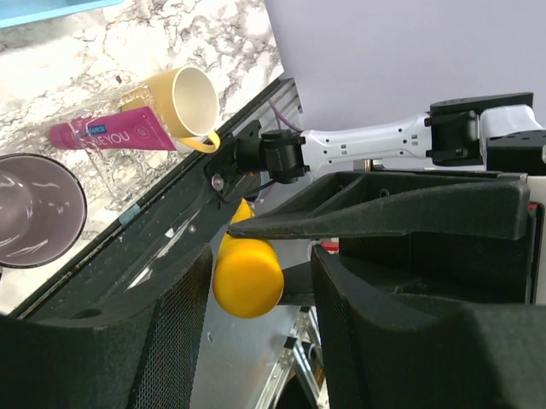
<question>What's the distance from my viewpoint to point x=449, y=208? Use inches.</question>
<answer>5.4</answer>
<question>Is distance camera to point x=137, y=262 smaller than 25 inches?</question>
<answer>Yes</answer>
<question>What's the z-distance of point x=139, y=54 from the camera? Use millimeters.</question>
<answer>447</answer>
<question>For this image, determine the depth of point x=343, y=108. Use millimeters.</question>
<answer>830</answer>
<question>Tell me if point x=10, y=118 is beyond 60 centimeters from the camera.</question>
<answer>No</answer>
